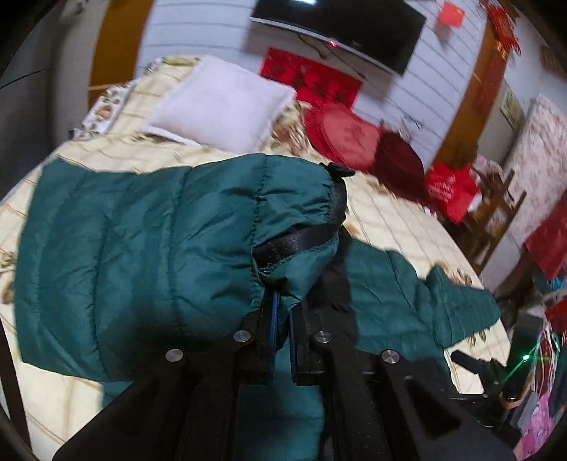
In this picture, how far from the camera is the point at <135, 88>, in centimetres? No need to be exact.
The camera is separated from the point at <135, 88> by 52 centimetres.
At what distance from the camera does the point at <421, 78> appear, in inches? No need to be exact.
From the lens, the point at <421, 78> is about 30 inches away.
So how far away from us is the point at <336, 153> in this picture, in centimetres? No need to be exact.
Relative to the camera, the point at <336, 153> sits at a depth of 92 centimetres.
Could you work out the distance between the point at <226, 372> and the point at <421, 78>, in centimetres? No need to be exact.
A string stretched from the point at <226, 372> to the point at <421, 78> would measure 139 centimetres.
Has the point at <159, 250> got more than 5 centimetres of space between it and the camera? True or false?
true
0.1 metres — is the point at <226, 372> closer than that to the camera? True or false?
true
